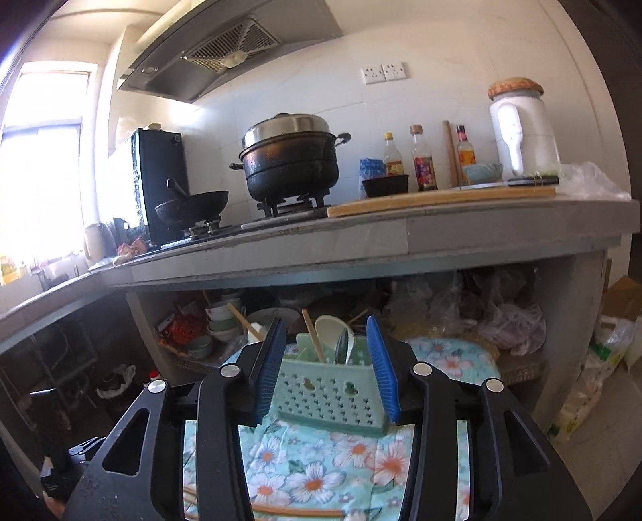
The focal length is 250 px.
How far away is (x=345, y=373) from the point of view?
0.27 meters

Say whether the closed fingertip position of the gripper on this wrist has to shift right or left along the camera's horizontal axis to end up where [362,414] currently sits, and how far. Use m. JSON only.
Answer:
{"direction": "right", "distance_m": 0.045}

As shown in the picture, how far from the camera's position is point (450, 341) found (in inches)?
18.09

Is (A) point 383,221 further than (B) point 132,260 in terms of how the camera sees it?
No

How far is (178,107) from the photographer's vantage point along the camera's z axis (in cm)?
103.0

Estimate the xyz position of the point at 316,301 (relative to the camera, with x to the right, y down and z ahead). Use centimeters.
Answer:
(-3.8, 12.6, 81.1)

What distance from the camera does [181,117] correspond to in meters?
1.05

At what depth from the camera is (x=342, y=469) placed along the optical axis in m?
0.23

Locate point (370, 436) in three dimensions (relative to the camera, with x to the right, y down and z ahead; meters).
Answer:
(0.060, 0.243, 0.282)

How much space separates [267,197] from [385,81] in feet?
2.20

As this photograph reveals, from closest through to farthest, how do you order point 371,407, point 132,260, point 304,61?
point 371,407 < point 132,260 < point 304,61

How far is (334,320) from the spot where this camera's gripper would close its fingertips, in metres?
0.17

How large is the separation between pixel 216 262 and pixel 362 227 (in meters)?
0.31

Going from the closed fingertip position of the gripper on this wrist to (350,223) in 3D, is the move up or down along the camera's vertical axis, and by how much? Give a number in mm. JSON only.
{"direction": "up", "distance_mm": 99}

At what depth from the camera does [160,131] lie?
906mm

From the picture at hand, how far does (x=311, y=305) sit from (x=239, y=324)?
0.910 ft

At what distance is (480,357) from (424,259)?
9.02 inches

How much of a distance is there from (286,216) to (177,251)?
28.5 cm

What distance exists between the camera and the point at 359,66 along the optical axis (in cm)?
75.8

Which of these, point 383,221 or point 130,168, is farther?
point 130,168

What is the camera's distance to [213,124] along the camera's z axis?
3.320 ft

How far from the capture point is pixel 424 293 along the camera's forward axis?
0.60 metres

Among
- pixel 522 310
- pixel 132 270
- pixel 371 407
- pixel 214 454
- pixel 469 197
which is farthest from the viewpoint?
pixel 132 270

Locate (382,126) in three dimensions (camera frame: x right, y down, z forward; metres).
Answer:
(0.204, -0.516, 0.813)

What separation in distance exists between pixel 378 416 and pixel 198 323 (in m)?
0.92

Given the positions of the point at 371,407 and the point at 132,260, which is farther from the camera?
the point at 132,260

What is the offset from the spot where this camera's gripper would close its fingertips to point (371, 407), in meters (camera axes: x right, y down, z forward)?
(0.054, 0.147, 0.143)
